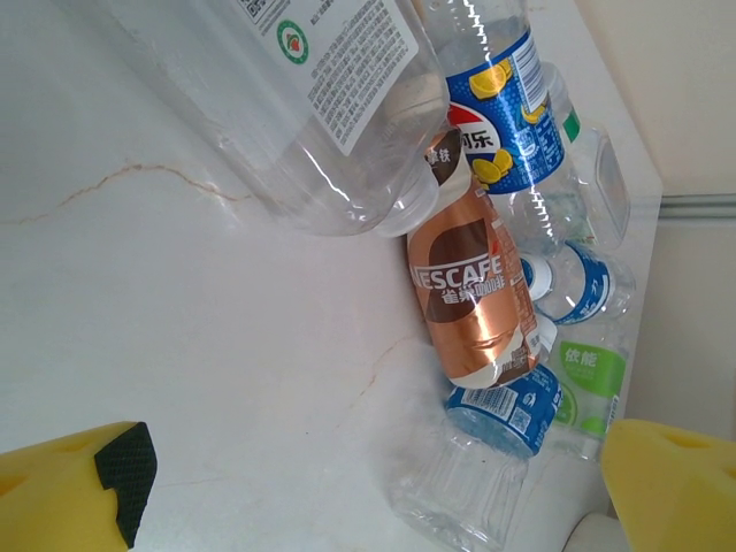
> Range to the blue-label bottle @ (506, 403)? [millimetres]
264
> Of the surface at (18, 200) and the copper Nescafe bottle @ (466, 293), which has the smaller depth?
surface at (18, 200)
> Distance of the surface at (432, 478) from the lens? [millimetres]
299
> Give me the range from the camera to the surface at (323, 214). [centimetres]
16.1
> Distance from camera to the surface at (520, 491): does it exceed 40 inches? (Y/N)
N
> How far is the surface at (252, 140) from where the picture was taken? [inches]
5.6
